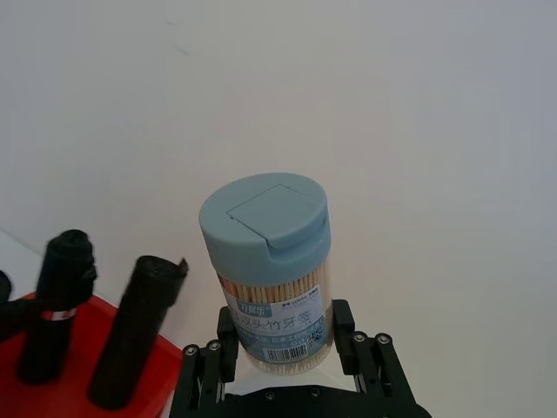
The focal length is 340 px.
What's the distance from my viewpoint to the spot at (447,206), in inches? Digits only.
13.5
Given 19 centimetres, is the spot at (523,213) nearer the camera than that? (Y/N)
N
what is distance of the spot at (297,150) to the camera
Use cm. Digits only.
37.8
